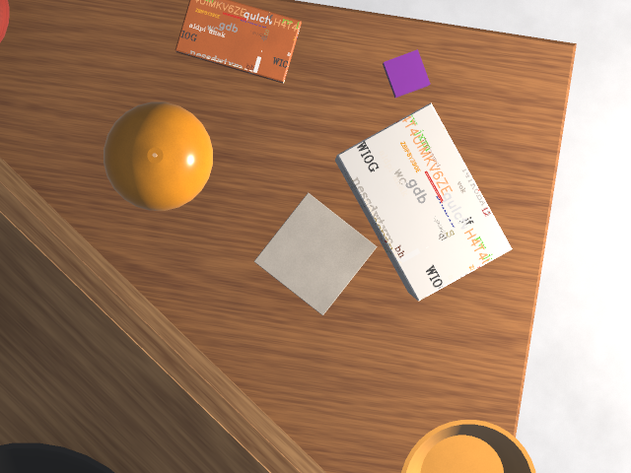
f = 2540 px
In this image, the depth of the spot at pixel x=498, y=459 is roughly 1.72 meters.
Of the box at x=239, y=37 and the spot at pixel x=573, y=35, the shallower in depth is the box at x=239, y=37.
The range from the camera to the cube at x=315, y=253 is 1.67 meters.
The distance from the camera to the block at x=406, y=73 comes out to 1.70 meters.
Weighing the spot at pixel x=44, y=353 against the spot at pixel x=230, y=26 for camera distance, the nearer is the spot at pixel x=44, y=353.
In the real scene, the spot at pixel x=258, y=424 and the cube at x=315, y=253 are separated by 0.13 meters, point to point.
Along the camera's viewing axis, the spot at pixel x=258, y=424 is 1.72 meters out.
